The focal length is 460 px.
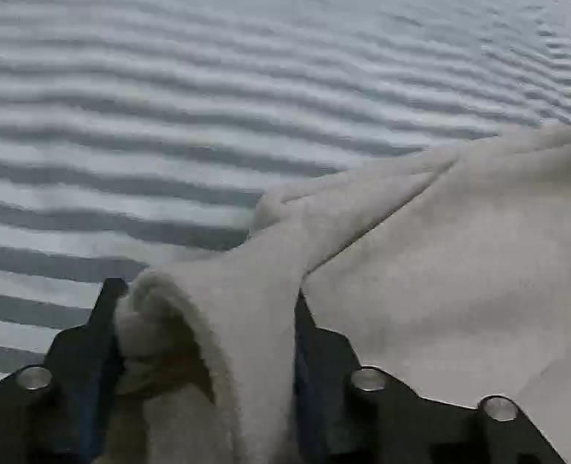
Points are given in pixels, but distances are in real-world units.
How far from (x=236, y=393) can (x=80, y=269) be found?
0.254 feet

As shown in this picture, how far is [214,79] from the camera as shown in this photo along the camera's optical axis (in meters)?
0.190

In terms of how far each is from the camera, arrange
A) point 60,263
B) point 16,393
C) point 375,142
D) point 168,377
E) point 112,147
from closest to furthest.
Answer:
point 16,393, point 168,377, point 60,263, point 112,147, point 375,142

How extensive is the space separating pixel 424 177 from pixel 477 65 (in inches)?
6.03

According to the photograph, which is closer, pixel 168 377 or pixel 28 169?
pixel 168 377

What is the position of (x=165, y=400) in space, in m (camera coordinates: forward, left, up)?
(0.113, 0.030, -0.046)

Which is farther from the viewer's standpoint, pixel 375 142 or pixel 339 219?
pixel 375 142

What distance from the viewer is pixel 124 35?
0.187m

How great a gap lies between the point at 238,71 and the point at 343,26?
8.6cm

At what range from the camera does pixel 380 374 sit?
0.289 feet

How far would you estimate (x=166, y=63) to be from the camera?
18.5 cm

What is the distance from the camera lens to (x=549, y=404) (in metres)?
0.164

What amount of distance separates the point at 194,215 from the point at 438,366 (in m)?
0.103

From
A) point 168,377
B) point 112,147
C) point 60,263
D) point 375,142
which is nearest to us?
point 168,377

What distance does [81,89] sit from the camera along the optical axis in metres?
0.164

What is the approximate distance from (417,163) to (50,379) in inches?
6.42

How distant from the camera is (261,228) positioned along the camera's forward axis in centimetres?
15.2

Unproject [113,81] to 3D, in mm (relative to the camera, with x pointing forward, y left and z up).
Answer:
(171, 71, 62)

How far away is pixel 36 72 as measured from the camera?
6.33 inches

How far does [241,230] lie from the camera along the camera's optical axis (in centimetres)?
15.9

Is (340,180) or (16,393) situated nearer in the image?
(16,393)

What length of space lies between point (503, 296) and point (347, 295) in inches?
3.00

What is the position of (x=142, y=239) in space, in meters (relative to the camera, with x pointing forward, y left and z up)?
(0.145, 0.047, -0.003)
